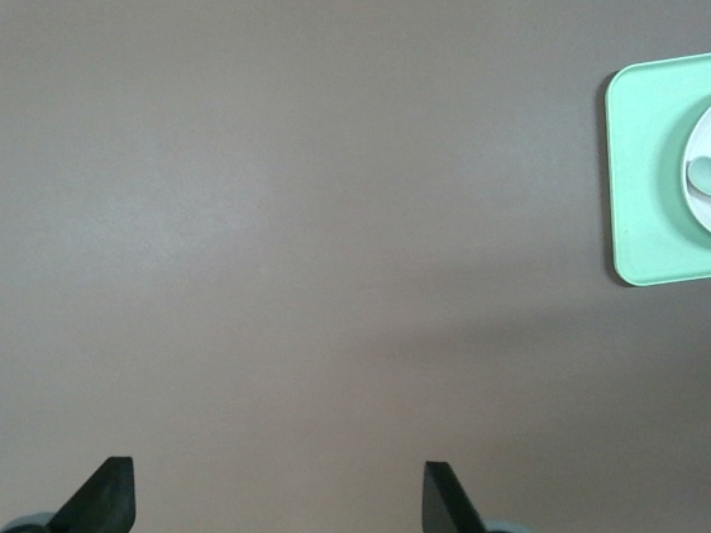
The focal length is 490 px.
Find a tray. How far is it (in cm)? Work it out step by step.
Position in the image: (648, 185)
Edges: (657, 61), (657, 284)
Size in the image = 284 − 61 = 223 px
Physical size ≈ 26.9 cm
Distance = focal length × physical size ÷ size in the image = 490 × 26.9 ÷ 223 = 59.1 cm
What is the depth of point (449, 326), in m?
0.631
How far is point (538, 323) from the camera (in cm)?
62.9
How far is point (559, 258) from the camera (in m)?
0.618
